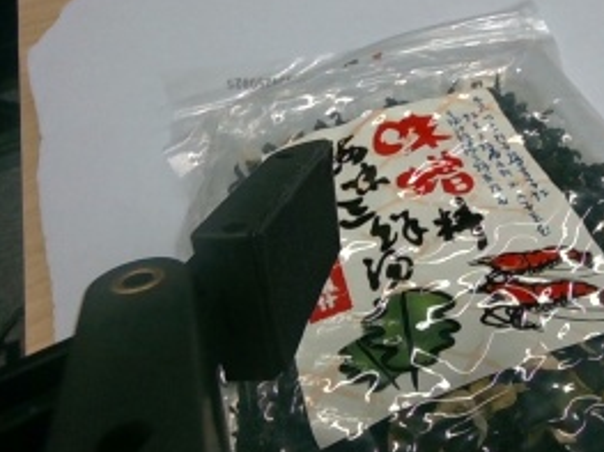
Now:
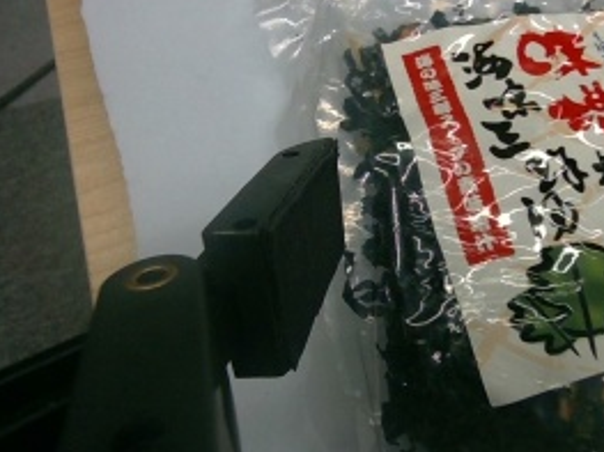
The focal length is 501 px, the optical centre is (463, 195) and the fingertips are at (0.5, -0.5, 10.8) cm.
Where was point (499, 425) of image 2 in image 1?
out of view
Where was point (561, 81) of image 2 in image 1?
[410, 156]
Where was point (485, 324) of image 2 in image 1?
[317, 373]
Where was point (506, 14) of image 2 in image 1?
[368, 111]
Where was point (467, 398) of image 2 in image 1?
[298, 443]
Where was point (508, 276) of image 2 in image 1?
[343, 328]
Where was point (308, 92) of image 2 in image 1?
[200, 205]
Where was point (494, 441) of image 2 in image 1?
out of view
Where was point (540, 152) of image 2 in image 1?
[385, 218]
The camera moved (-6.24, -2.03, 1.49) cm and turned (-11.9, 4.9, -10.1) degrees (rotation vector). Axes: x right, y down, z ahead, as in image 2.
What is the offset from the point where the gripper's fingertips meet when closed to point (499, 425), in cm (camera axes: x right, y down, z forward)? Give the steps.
Match in image 1: out of view, so can't triangulate
Depth by eye: about 11.6 cm
Right of the camera = (x - centre x) * depth / focal length = (499 - 463) * 11.6 / 501 = 0.8 cm
Down from the camera = (y - centre y) * depth / focal length = (425 - 195) * 11.6 / 501 = 5.3 cm
Offset = (right, down, depth) - fingertips = (0.8, 5.3, 11.6) - (0.5, -0.5, 10.8) = (0.3, 5.8, 0.8) cm
Would closing now pinch that exact spot? no
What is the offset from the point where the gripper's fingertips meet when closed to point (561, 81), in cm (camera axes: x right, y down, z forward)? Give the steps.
Match in image 1: (410, 156)
Lens distortion: small
With the camera's turn undone = (410, 156) rotated by (11.9, -4.9, 10.1) degrees = (381, 34)
Disparity in x = 381 - 561 = -180 px
Pixels from centre = 381 - 463 = -82 px
Depth = (focal length * move right - pixels from centre * move ahead) / disparity = (501 * (-6.24) - (-82) * 1.49) / (-180) = (-3126.24 - (-122.18)) / (-180) = -3004.06 / (-180) = 16.7 cm
Right of the camera = (x - centre x) * depth / focal length = (561 - 463) * 16.7 / 501 = 3.3 cm
Down from the camera = (y - centre y) * depth / focal length = (81 - 195) * 16.7 / 501 = -3.8 cm
Offset = (right, down, depth) - fingertips = (3.3, -3.8, 16.7) - (0.5, -0.5, 10.8) = (2.8, -3.3, 5.9) cm
Would closing now pinch that exact spot? no
